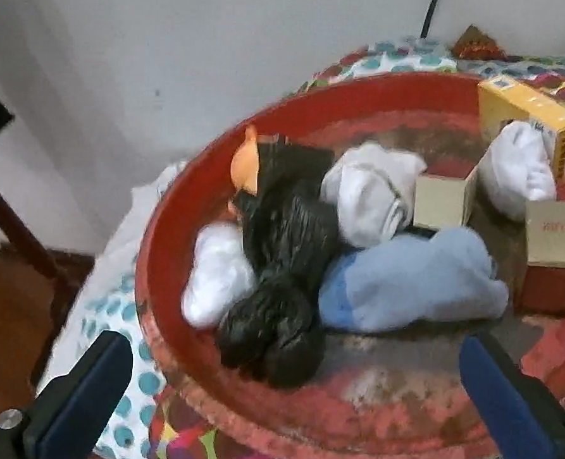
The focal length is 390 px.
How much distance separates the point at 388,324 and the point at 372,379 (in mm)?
29

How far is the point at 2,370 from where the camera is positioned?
1.090 metres

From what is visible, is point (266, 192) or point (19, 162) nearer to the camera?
point (266, 192)

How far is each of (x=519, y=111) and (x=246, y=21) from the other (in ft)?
1.308

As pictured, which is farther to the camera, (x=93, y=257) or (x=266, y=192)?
(x=93, y=257)

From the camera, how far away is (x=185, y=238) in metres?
0.284

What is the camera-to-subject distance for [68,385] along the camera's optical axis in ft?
0.248

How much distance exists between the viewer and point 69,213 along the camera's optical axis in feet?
3.515

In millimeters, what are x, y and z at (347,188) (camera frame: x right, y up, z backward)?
(34, 22, -204)

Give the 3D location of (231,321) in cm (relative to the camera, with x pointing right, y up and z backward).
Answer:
(-2.4, -4.3, -17.9)

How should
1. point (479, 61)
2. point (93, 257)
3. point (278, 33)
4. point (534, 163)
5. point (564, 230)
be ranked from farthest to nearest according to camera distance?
1. point (93, 257)
2. point (278, 33)
3. point (479, 61)
4. point (534, 163)
5. point (564, 230)

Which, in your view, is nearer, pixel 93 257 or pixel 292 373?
pixel 292 373

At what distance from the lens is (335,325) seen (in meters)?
0.197

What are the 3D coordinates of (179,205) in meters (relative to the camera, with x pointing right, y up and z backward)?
(-0.077, 0.018, -0.286)

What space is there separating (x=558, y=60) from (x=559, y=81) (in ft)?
0.246

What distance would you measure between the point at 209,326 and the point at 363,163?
12.5cm

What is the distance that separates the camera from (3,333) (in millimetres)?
1227

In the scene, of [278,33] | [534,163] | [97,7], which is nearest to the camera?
[534,163]

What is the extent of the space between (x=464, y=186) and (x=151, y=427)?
0.216m

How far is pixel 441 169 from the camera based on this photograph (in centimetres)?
27.3

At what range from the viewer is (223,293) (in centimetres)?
20.3

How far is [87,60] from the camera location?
2.039 ft

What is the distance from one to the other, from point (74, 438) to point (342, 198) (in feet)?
0.555
